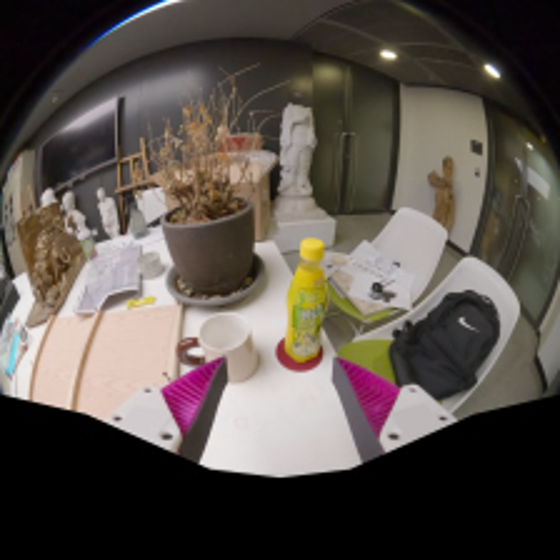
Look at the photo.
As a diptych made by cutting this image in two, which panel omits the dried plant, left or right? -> Right.
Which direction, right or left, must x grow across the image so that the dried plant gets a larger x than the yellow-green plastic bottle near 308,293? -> Left.
